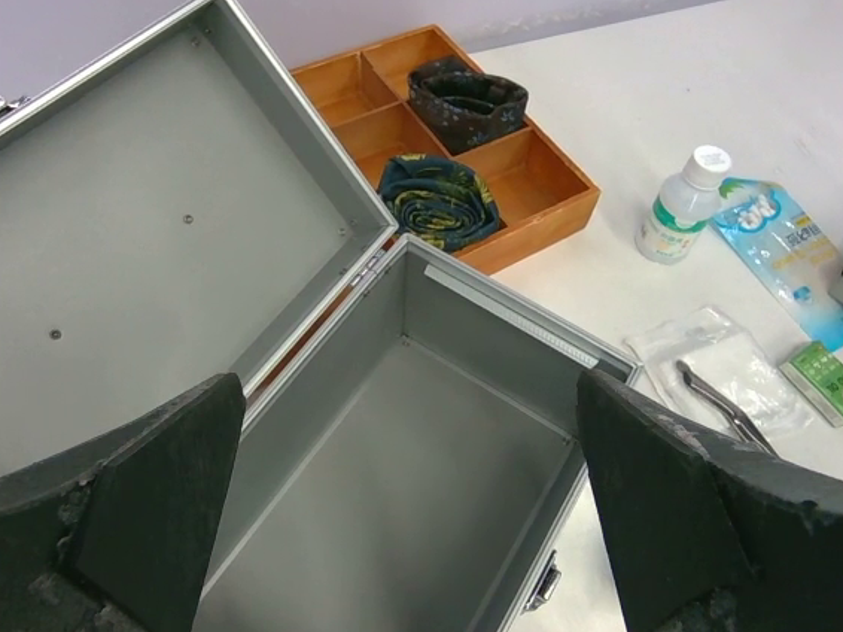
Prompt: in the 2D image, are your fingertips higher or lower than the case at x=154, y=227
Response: Lower

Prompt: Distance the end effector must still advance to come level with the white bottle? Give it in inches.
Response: About 10.3 inches

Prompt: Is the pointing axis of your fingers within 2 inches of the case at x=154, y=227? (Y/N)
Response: N

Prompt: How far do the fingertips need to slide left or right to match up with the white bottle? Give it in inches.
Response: Right by 8.4 inches

